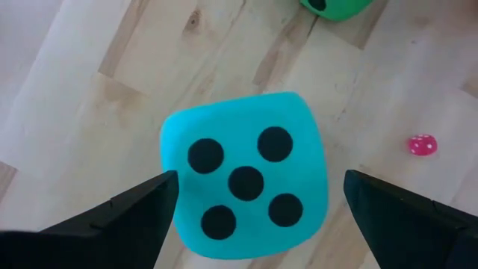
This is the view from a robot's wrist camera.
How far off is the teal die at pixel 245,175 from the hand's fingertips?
0.9 cm
